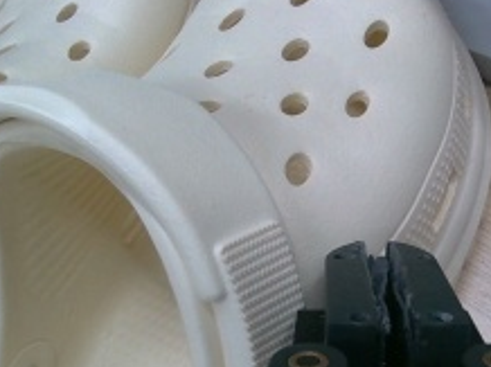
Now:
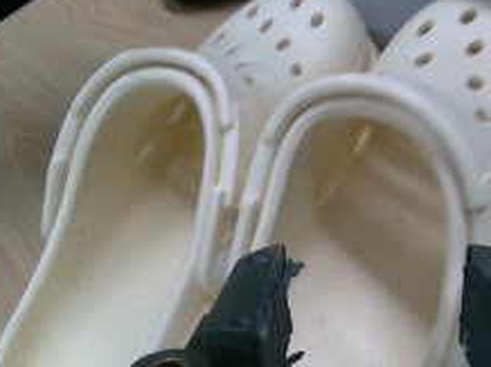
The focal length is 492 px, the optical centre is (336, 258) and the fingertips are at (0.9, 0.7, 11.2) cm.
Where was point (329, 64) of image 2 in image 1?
[126, 36]
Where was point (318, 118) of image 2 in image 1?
out of view
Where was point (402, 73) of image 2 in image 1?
[197, 45]
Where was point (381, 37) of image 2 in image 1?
out of view
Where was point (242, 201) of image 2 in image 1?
out of view
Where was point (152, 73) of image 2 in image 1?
out of view
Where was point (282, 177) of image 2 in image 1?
out of view
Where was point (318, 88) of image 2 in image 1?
out of view
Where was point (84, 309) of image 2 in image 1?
out of view
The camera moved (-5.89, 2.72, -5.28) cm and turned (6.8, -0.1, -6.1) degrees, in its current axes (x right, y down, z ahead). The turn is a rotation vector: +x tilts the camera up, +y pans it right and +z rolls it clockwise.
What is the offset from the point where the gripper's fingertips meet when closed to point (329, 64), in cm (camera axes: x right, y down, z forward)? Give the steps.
Match in image 1: (126, 36)
Lens distortion: small
With the camera's turn undone = (126, 36) rotated by (-6.8, 0.1, 6.1) degrees = (157, 83)
Parallax in x = 157 - 329 = -172 px
Pixels from centre = 157 - 336 = -179 px
Depth = (focal length * move right - pixels from centre * move ahead) / parallax = (492 * (-5.89) - (-179) * (-5.28)) / (-172) = (-2897.88 - 945.12) / (-172) = -3843 / (-172) = 22.3 cm
Right of the camera = (x - centre x) * depth / focal length = (329 - 336) * 22.3 / 492 = -0.3 cm
Down from the camera = (y - centre y) * depth / focal length = (64 - 258) * 22.3 / 492 = -8.8 cm
Offset = (right, down, depth) - fingertips = (-0.3, -8.8, 22.3) - (0.9, 0.7, 11.2) = (-1.2, -9.5, 11.1) cm
Between the fingers? no
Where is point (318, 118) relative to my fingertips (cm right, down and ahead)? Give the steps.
Match in image 1: out of view, so can't triangulate
Depth ~ 15.1 cm
Right of the camera = (x - centre x) * depth / focal length = (318 - 336) * 15.1 / 492 = -0.6 cm
Down from the camera = (y - centre y) * depth / focal length = (118 - 258) * 15.1 / 492 = -4.3 cm
Offset = (right, down, depth) - fingertips = (-0.6, -4.3, 15.1) - (0.9, 0.7, 11.2) = (-1.5, -5.0, 3.9) cm
Between the fingers? no
